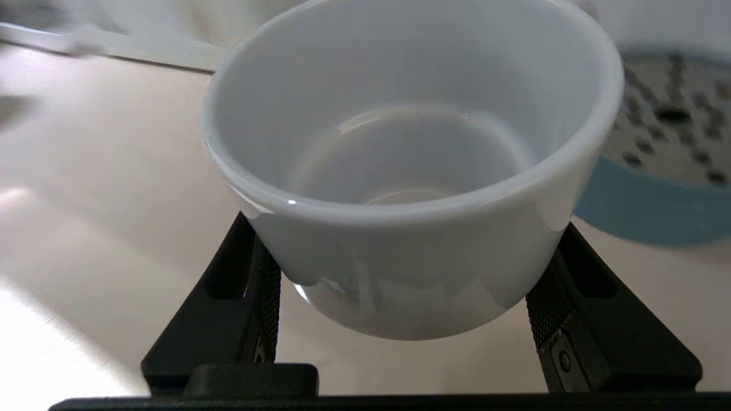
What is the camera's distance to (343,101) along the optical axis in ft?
0.397

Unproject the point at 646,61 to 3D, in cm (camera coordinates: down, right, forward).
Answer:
(-9.4, 18.3, 24.3)

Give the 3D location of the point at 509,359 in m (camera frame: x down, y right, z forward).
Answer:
(0.078, 0.071, 0.186)

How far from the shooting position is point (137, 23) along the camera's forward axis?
1.231 ft

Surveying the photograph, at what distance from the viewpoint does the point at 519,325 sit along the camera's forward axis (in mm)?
197

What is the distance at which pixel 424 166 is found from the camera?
5.10 inches

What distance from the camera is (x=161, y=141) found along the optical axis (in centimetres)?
35.2

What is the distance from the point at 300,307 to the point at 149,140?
250mm

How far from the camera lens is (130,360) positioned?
21.5cm

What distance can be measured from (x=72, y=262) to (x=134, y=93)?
23.0 centimetres

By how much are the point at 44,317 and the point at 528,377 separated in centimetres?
29.9

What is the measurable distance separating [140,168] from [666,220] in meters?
0.387

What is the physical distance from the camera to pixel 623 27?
0.241m

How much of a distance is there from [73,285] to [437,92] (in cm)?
28.1

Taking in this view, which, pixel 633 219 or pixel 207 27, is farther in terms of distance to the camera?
pixel 207 27

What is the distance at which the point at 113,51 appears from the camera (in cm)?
43.1

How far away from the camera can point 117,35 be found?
405mm

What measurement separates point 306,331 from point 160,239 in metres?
0.140

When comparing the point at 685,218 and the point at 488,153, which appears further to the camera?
the point at 685,218

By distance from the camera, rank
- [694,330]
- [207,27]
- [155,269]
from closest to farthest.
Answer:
[694,330] < [155,269] < [207,27]

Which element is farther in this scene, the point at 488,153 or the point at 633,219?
the point at 633,219

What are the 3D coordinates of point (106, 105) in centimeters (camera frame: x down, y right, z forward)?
(-11.1, -29.2, 41.2)

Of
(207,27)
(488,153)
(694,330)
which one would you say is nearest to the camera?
(488,153)
